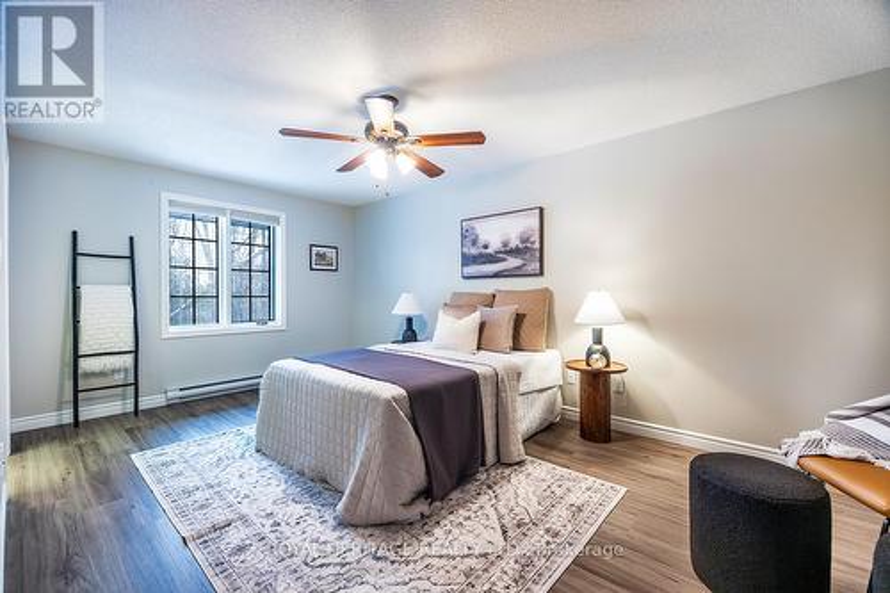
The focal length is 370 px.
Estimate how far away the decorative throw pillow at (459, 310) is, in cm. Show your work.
Endpoints: (440, 308), (476, 311)
Physical span ≈ 35.1 cm
Span in pixels = √((476 − 440)² + (311 − 308)²) = 36 px
Depth = focal length × physical span ÷ span in pixels = 370 × 35.1 ÷ 36 = 360.8 cm
